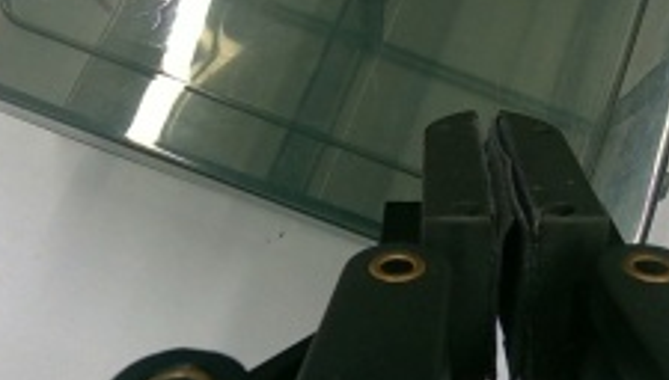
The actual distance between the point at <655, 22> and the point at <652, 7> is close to 4 mm.
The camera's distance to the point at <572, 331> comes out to 81 mm.
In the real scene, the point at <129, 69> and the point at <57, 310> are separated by 59 mm, point to point.
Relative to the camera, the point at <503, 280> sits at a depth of 87 mm.
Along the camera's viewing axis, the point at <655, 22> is 161 mm out.
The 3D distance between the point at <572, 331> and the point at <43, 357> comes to 122 mm.
